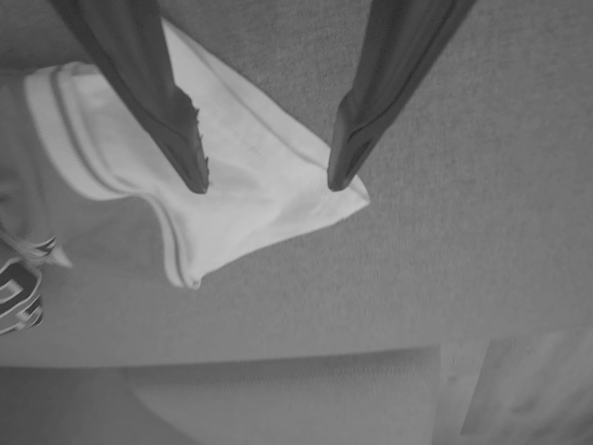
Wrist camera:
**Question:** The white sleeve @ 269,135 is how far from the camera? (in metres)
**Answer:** 0.141 m, roughly.

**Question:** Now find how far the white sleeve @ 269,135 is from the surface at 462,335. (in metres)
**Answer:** Roughly 0.270 m.

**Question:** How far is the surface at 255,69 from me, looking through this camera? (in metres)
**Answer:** 0.128 m or so.

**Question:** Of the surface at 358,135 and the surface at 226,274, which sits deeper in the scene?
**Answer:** The farther one is the surface at 226,274.

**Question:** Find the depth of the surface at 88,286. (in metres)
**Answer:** About 0.226 m from the camera.

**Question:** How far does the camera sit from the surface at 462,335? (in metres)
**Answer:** Its depth is about 0.295 m.

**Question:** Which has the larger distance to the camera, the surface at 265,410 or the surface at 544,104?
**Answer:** The surface at 265,410, I'd say.

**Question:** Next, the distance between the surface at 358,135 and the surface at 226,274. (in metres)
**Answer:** Approximately 0.165 m.

